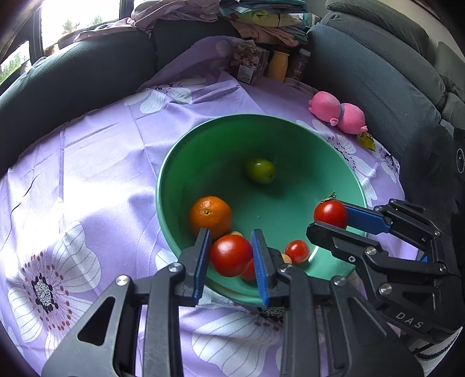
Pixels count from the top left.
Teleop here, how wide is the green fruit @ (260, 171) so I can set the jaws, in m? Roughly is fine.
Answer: 0.04 metres.
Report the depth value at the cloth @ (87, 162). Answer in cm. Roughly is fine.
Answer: 22 centimetres.
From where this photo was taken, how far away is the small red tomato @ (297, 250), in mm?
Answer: 170 millimetres.
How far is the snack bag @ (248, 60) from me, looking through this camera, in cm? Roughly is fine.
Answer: 40 centimetres.
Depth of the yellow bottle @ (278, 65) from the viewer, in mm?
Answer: 502 millimetres.
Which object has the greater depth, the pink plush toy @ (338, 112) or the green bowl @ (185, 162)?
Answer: The pink plush toy.
